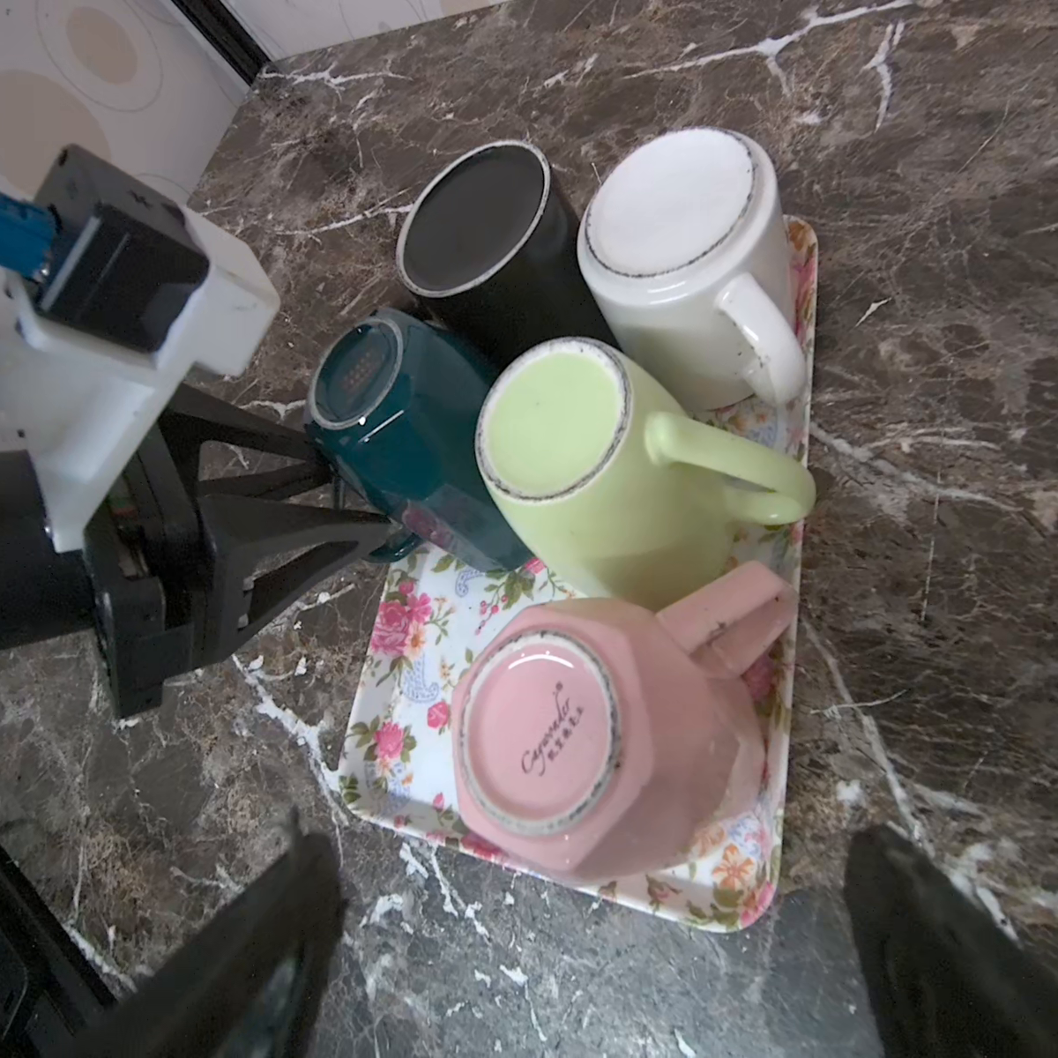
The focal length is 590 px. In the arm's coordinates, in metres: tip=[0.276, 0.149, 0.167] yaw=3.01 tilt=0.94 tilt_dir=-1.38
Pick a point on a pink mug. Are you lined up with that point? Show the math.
Pink mug: pixel (556, 724)
Spot straight below the gripper: (757, 828)
Error right in the picture ≈ -0.031 m
Error up in the picture ≈ 0.025 m
Picture right, in the arm's axes = (cos(yaw), sin(yaw)) = (cos(3.01), sin(3.01)) = (-0.991, 0.131)
Picture up, in the arm's axes = (-sin(yaw), cos(yaw)) = (-0.131, -0.991)
Move = error right × picture right + error up × picture up = -0.031 × (-0.991, 0.131) + 0.025 × (-0.131, -0.991) = (0.027, -0.029) m
Goal = tip + move = (0.276, 0.149) + (0.027, -0.029) = (0.303, 0.120) m
Length of the move = √(0.027² + (-0.029)²) = 0.040 m
Lined up (within 0.02 m)? 0.040 ≥ 0.02, so no
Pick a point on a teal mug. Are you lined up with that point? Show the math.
Teal mug: pixel (393, 430)
Spot straight below the gripper: (757, 828)
Error right in the picture ≈ -0.102 m
Error up in the picture ≈ 0.126 m
Picture right, in the arm's axes = (cos(yaw), sin(yaw)) = (cos(3.01), sin(3.01)) = (-0.991, 0.131)
Picture up, in the arm's axes = (-sin(yaw), cos(yaw)) = (-0.131, -0.991)
Move = error right × picture right + error up × picture up = -0.102 × (-0.991, 0.131) + 0.126 × (-0.131, -0.991) = (0.085, -0.138) m
Goal = tip + move = (0.276, 0.149) + (0.085, -0.138) = (0.361, 0.011) m
Length of the move = √(0.085² + (-0.138)²) = 0.162 m
Lined up (within 0.02 m)? 0.162 ≥ 0.02, so no
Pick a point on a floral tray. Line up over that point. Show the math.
Floral tray: pixel (393, 724)
Spot straight below the gripper: (757, 828)
Error right in the picture ≈ -0.181 m
Error up in the picture ≈ 0.041 m
Picture right, in the arm's axes = (cos(yaw), sin(yaw)) = (cos(3.01), sin(3.01)) = (-0.991, 0.131)
Picture up, in the arm's axes = (-sin(yaw), cos(yaw)) = (-0.131, -0.991)
Move = error right × picture right + error up × picture up = -0.181 × (-0.991, 0.131) + 0.041 × (-0.131, -0.991) = (0.174, -0.064) m
Goal = tip + move = (0.276, 0.149) + (0.174, -0.064) = (0.450, 0.085) m
Length of the move = √(0.174² + (-0.064)²) = 0.185 m
Lined up before moving (within 0.02 m)? 0.185 ≥ 0.02, so no
